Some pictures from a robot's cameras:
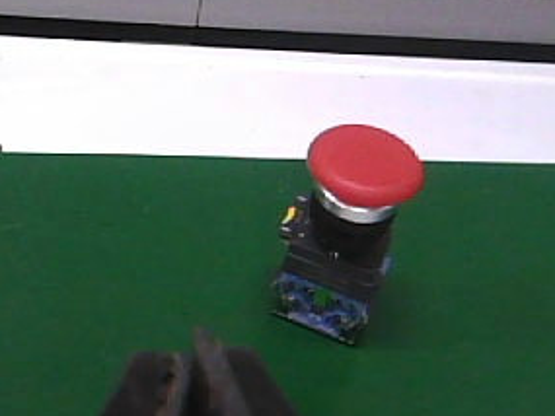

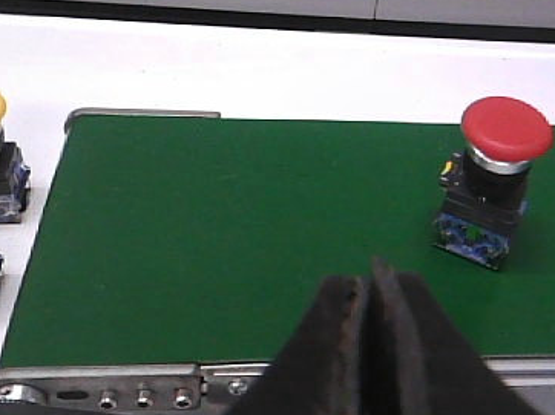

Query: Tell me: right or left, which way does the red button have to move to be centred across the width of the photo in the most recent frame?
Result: left
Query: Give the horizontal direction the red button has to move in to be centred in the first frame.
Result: left
